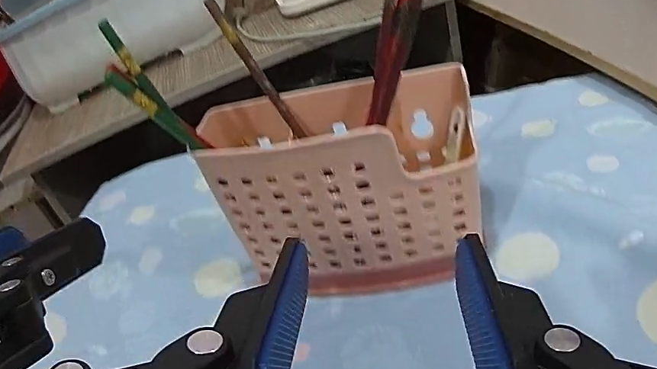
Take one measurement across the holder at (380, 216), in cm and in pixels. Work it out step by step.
True span ≈ 15.8 cm
Opposite edges: (324, 86), (361, 291)
Span in pixels = √((361 − 324)² + (291 − 86)²) = 208 px
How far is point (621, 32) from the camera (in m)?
0.54
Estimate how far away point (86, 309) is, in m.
0.38
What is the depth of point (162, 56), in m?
0.70
